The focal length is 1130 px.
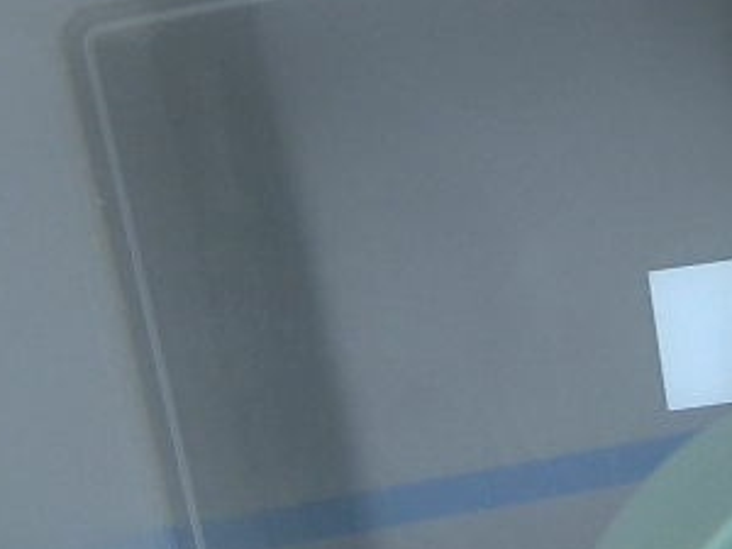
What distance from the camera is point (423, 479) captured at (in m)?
0.283

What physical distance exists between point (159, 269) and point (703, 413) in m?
0.136

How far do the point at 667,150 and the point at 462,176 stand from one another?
0.163 feet

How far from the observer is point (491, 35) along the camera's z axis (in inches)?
10.43

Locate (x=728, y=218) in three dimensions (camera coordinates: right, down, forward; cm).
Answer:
(8.7, -1.3, 26.6)

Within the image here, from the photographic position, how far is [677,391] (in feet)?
0.897

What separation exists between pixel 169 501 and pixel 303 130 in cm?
9.6

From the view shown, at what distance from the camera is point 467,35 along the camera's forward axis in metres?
0.265

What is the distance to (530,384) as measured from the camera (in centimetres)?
27.7

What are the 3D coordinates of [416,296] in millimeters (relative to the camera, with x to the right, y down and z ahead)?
(12, 5, 276)

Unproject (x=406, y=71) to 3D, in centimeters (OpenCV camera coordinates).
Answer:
(0.9, -4.8, 26.8)

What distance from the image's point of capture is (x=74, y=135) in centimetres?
27.8

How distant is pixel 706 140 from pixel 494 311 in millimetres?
66

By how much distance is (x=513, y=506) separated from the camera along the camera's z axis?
282 mm

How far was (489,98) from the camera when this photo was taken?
267 millimetres

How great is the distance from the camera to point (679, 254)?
0.881 ft

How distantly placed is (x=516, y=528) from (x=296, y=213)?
0.094 metres

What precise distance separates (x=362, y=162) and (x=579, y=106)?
54 mm
